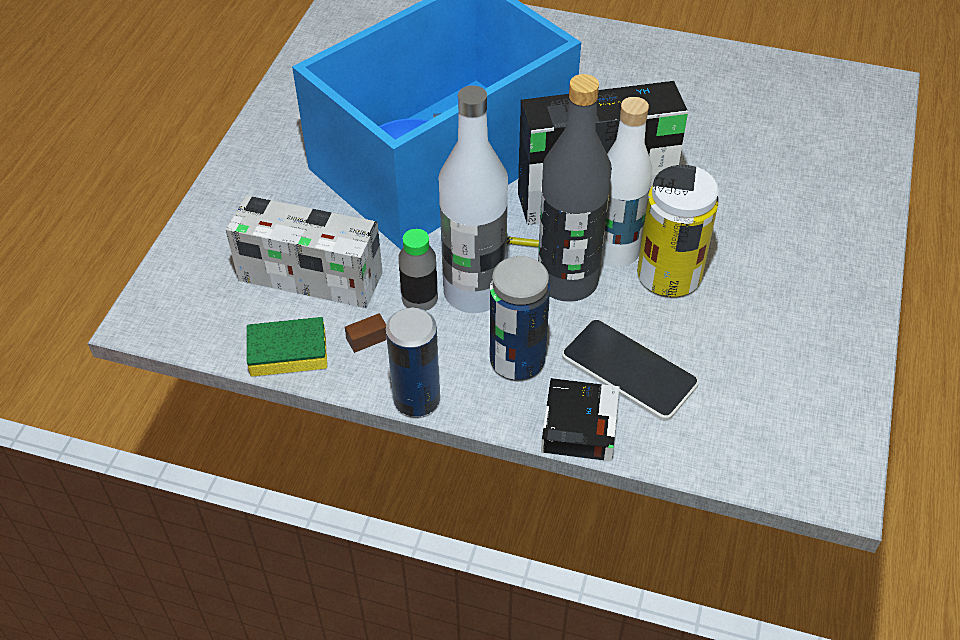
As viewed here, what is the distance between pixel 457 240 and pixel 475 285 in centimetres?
7.4

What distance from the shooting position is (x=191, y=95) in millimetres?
2796

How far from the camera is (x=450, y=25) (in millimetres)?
1528

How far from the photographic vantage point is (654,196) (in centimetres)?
128.4

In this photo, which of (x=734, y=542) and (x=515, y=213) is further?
(x=734, y=542)

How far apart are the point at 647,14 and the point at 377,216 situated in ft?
5.915

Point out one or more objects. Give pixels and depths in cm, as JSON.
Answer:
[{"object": "can", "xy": [413, 361], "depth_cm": 118.4}, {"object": "jar", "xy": [677, 230], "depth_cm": 128.4}]

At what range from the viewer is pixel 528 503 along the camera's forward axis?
6.768 feet

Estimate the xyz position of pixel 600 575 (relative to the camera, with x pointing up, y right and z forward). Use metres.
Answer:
(-0.443, 0.209, 1.972)

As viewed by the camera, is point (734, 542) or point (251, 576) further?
point (734, 542)

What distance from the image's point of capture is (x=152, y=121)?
2735 millimetres

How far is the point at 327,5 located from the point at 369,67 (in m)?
0.342

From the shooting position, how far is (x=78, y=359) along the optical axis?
227.6cm

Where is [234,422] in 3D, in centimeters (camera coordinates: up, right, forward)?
(-19.6, -47.1, 217.8)

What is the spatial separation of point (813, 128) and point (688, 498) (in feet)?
2.058

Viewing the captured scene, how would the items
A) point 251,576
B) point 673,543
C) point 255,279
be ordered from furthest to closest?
point 673,543 → point 255,279 → point 251,576

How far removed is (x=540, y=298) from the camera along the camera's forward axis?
3.949 ft

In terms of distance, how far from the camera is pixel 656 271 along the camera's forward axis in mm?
1348
